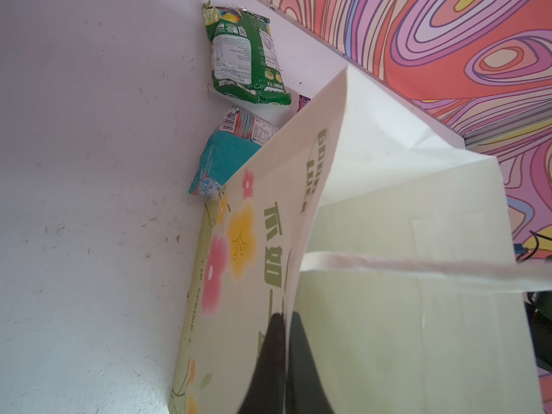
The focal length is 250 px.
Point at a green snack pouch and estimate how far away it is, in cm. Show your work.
Location: (247, 78)
Edge pixels: (239, 9), (253, 102)
Span in the image = sqrt((253 - 239)^2 + (102 - 9)^2) = 94 px
True span: about 13.4 cm
Distance from the camera = focal length * true span / span in the image = 250 * 13.4 / 94 = 35.6 cm
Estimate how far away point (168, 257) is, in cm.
28.1
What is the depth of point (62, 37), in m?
0.27
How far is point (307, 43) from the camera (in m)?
0.49
